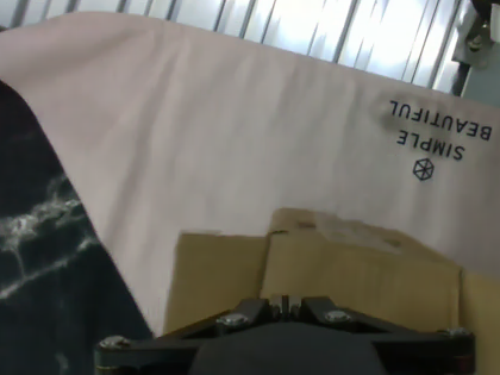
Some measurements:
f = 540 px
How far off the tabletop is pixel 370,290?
Its height is 5.9 in.
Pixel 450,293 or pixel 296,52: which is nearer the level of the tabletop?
Pixel 296,52 is lower.
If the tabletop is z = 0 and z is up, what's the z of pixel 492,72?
Its height is 0.0 in.
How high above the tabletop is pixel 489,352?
Its height is 6.2 in.
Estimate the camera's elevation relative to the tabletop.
The camera is at 17.1 in.
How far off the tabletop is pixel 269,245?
It's 5.8 in up.
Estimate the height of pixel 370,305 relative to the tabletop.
Its height is 5.9 in.
